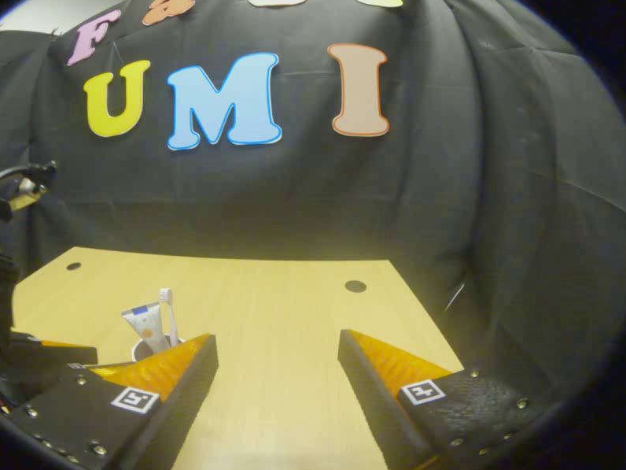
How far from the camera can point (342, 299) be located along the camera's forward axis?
1.864 feet

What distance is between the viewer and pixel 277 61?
52.6cm

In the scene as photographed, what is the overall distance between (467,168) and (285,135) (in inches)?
20.93

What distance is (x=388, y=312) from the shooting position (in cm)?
52.0

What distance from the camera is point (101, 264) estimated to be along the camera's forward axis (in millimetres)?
571

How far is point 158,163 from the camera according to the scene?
65.6 cm

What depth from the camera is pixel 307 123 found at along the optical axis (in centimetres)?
60.3

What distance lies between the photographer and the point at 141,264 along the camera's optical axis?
2.020ft

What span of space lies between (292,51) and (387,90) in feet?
0.933

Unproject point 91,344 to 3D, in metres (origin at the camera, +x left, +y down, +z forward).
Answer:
(0.400, 0.243, 0.290)

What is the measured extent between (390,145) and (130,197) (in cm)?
85.5

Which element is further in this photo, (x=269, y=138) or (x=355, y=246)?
(x=355, y=246)

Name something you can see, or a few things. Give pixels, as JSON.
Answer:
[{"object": "cup", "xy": [141, 349]}]

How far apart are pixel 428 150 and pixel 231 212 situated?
1.982ft

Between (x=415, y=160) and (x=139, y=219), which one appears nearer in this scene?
(x=415, y=160)

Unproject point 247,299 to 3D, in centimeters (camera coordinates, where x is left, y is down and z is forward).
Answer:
(14.4, 16.6, 53.9)

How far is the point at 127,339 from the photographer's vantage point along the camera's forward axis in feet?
1.114

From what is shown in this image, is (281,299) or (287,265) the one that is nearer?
(281,299)
